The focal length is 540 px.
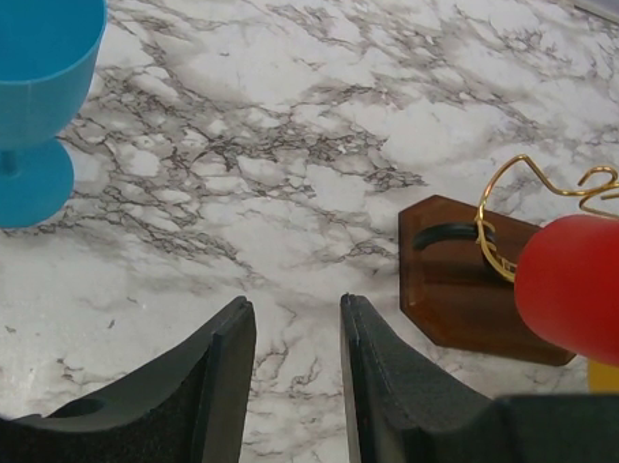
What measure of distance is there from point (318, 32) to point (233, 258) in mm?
251

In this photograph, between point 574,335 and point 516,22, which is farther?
point 516,22

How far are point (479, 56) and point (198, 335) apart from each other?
1.948 feet

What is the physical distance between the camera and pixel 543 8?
2.365ft

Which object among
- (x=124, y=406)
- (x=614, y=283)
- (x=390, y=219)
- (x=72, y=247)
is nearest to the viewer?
(x=124, y=406)

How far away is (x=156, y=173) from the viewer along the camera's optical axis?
1.269ft

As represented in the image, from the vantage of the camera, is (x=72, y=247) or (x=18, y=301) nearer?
(x=18, y=301)

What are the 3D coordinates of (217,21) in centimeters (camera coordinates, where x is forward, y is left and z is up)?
(46.2, 7.9, 18.1)

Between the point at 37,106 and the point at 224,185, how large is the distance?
0.645 feet

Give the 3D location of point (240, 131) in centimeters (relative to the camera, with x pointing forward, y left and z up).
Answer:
(43.2, 5.5, 8.0)

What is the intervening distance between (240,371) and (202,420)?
0.038m

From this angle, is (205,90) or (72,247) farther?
(205,90)

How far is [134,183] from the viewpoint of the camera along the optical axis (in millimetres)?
377

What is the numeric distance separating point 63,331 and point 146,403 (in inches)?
11.07

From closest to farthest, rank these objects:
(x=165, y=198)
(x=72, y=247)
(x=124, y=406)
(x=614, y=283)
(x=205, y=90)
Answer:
1. (x=124, y=406)
2. (x=614, y=283)
3. (x=72, y=247)
4. (x=165, y=198)
5. (x=205, y=90)

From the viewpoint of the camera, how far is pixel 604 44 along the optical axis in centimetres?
76.5

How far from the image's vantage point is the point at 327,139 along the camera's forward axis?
469mm

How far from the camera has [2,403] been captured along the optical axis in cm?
29.7

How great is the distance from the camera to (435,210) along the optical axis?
1.561 feet

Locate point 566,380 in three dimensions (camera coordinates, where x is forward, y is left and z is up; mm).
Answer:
(491, -242, -140)

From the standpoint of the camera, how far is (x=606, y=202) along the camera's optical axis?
2.042 feet

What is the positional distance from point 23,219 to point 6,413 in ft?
0.377

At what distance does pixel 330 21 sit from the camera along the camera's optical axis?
525 mm
